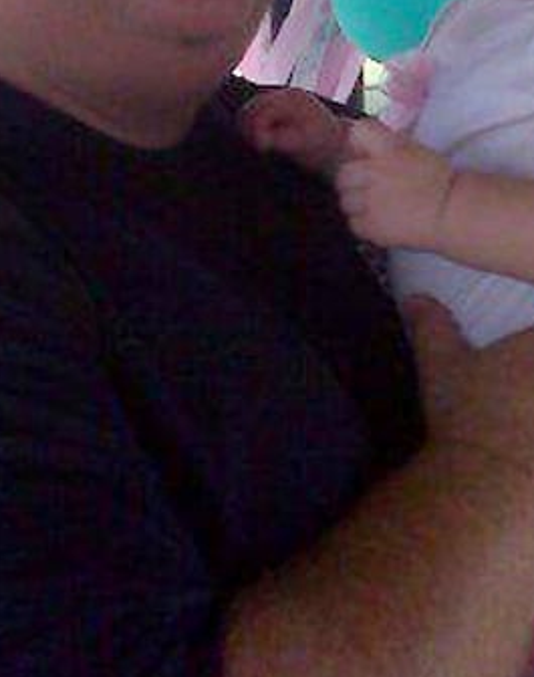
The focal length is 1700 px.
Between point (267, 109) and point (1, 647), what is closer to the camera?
point (1, 647)

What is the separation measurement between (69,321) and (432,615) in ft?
1.00

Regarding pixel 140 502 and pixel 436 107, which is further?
pixel 436 107

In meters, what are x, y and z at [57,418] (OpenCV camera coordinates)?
(-0.13, 0.05, 1.05)

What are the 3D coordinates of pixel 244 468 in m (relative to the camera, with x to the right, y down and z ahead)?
(-0.02, 0.09, 1.20)

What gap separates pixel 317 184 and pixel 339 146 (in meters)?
0.05

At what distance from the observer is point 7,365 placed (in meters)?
1.05

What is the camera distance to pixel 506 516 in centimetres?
122

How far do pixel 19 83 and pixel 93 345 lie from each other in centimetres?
30

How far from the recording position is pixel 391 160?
1.46 metres

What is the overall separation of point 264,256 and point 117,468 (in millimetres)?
378

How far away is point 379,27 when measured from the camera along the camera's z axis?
2.70 m

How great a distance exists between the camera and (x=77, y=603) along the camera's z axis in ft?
3.29

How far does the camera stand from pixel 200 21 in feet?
4.53

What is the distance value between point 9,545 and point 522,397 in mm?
492

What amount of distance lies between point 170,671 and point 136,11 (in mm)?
568

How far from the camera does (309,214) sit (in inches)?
59.7

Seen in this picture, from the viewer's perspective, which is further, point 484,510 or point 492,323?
point 492,323

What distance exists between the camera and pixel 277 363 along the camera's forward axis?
4.14ft

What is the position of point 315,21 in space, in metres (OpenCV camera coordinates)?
(0.08, -0.55, 2.94)

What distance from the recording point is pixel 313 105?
1.64 metres

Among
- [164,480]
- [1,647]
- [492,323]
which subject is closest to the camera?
[1,647]

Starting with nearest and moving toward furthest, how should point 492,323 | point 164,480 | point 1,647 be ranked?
1. point 1,647
2. point 164,480
3. point 492,323
